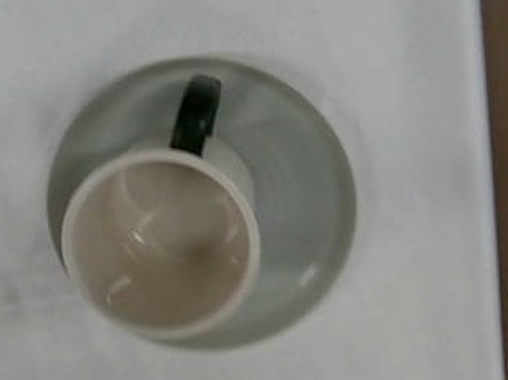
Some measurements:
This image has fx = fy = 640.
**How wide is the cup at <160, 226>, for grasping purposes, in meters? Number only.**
0.113

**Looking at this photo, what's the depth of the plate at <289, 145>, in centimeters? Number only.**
36.8

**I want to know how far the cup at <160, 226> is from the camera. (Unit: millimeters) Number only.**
377

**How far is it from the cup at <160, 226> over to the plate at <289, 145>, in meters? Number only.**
0.090

